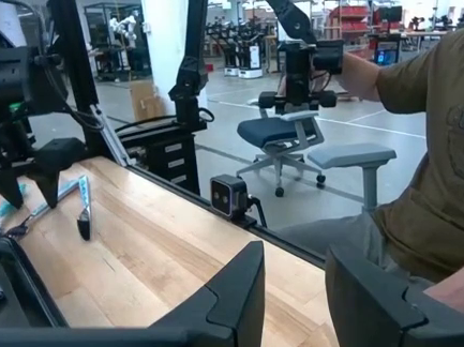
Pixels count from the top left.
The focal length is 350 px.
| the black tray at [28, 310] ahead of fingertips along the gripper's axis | 0.163 m |
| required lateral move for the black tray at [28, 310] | left |
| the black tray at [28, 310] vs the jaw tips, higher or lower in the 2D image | lower |
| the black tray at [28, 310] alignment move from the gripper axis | left by 0.227 m and down by 0.151 m |
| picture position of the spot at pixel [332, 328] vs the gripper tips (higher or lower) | lower |
